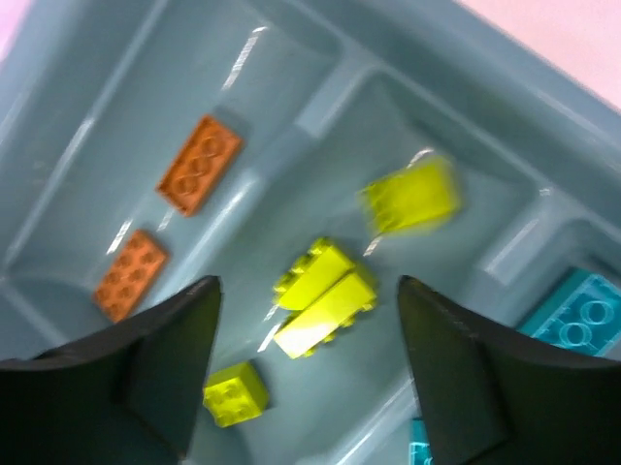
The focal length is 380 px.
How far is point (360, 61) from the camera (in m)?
0.189
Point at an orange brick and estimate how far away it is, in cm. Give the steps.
Pixel: (195, 173)
Endpoints: (173, 204), (225, 127)
Size in pixels = sqrt((225 - 173)^2 + (204 - 127)^2) = 93 px
Physical size: about 6.3 cm
Depth = focal length * physical size / size in pixels = 380 * 6.3 / 93 = 25.7 cm
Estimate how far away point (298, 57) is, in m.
0.240
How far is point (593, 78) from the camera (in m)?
0.215
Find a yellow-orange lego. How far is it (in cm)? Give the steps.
Pixel: (236, 394)
Endpoints: (207, 406), (262, 384)
Size in pixels = sqrt((262 - 207)^2 + (406 - 384)^2) = 59 px
Physical size: about 3.9 cm
Depth = focal length * physical size / size in pixels = 380 * 3.9 / 59 = 25.1 cm
